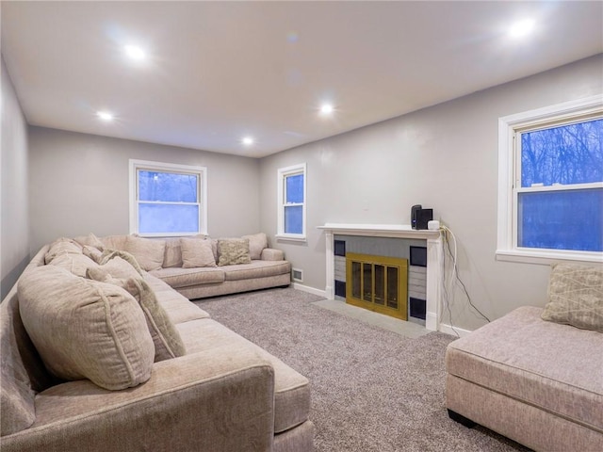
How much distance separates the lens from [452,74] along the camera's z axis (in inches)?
104

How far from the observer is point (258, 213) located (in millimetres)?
6129

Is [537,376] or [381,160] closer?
[537,376]

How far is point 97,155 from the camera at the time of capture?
4.45m

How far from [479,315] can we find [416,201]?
1310 millimetres

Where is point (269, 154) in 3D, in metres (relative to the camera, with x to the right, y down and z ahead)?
(-0.58, -1.31, 5.77)

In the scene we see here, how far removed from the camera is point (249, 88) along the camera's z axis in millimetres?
2912

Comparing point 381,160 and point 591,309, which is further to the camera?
point 381,160

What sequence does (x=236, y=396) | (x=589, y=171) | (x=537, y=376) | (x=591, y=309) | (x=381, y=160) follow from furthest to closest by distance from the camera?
(x=381, y=160)
(x=589, y=171)
(x=591, y=309)
(x=537, y=376)
(x=236, y=396)

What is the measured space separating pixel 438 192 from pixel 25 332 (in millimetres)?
3369

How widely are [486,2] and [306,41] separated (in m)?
1.07

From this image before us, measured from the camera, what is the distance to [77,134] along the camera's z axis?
4.31 metres

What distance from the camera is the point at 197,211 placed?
17.9 feet

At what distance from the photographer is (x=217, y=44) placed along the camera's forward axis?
7.13 ft

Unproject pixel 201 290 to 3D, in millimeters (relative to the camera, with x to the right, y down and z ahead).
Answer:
(-1410, 907, 4391)

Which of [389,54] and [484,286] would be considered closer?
[389,54]

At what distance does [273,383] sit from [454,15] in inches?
87.1

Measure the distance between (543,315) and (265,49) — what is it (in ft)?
8.82

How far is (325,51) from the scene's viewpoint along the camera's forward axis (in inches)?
88.7

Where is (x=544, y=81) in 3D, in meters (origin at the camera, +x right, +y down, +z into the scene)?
(2.00, -1.19, 2.58)

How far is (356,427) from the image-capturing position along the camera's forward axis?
5.69 feet

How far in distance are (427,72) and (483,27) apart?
0.62 meters

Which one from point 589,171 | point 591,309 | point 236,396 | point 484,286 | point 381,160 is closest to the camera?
point 236,396
